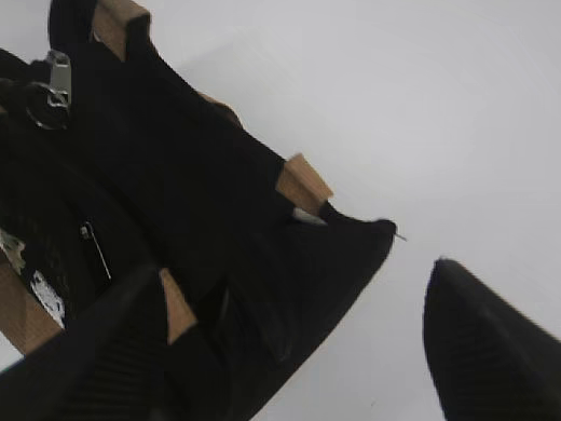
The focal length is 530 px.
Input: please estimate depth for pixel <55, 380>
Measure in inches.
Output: 3.0 inches
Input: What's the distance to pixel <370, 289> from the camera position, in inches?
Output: 16.2 inches
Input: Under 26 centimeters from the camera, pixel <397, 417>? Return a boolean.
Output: False
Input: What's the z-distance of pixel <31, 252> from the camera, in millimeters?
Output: 292 millimeters
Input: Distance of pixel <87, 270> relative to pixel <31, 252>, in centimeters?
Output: 4.8 centimeters
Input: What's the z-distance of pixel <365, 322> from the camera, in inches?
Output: 15.9 inches
